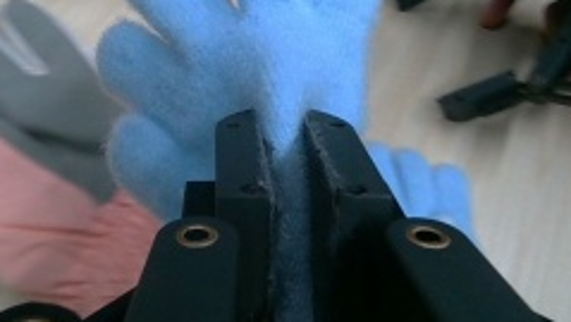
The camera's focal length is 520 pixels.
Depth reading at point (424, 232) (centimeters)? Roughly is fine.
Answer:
8 cm
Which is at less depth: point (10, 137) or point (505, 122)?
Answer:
point (10, 137)
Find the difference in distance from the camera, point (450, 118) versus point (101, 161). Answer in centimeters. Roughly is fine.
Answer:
10 cm
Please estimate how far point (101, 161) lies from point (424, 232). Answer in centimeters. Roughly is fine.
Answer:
15 cm
